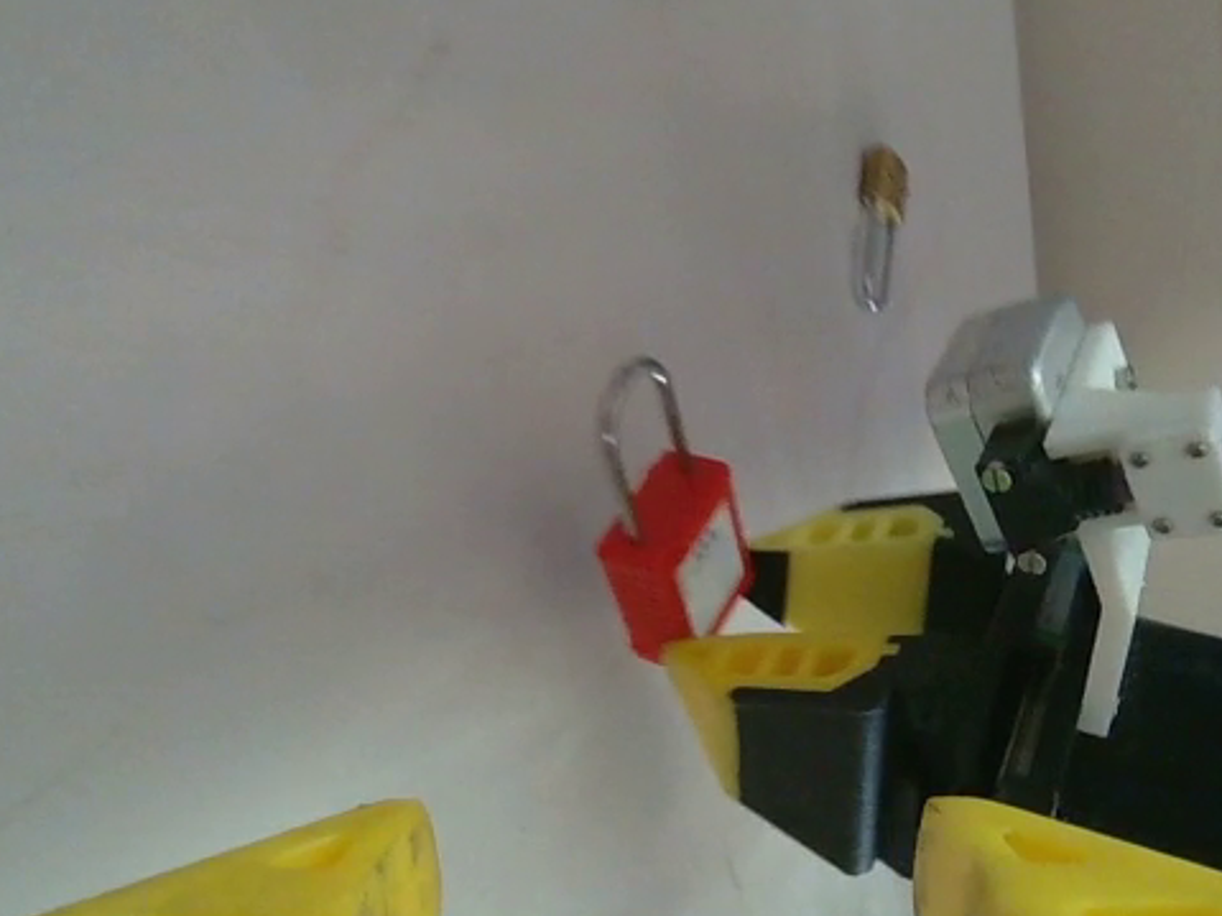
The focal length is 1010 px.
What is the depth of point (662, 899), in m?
0.32
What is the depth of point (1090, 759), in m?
0.21
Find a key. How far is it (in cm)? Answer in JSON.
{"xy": [876, 225], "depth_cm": 45.9}
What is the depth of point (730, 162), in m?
0.37
